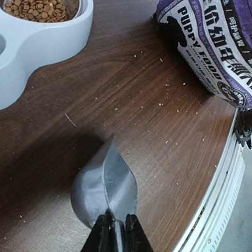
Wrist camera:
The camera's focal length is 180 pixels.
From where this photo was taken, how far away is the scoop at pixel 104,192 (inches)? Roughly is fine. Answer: roughly 4 in
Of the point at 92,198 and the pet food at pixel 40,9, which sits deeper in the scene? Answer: the pet food at pixel 40,9
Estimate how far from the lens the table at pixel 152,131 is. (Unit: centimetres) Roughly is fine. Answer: roughly 25 cm
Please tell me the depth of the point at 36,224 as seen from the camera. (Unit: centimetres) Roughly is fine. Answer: roughly 14 cm
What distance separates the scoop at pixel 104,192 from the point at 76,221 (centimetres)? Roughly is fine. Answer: roughly 10 cm
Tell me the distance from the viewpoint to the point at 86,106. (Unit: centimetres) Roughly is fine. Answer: roughly 20 cm
